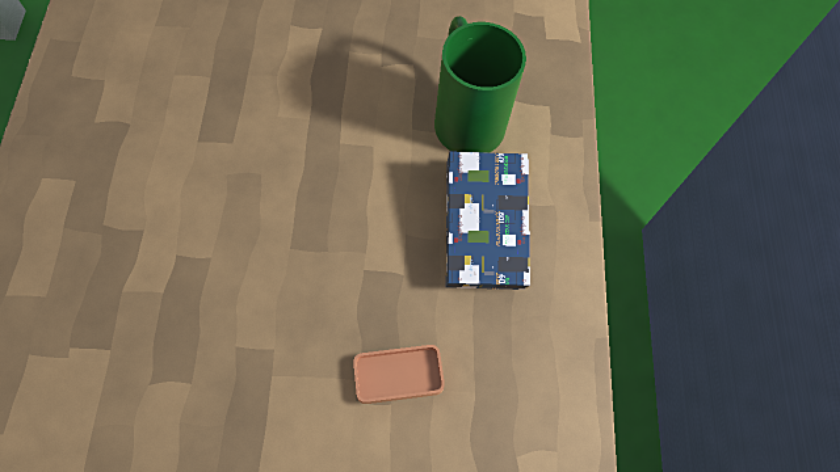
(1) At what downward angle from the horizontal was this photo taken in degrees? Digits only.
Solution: 67
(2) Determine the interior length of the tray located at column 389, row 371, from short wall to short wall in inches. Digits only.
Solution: 2.7
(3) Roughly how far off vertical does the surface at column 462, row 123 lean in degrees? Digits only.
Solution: 0
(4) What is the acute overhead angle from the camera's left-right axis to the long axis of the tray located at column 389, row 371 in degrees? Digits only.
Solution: 8
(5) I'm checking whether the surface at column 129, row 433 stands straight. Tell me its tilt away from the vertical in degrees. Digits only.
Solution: 90
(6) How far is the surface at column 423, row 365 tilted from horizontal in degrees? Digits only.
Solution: 0
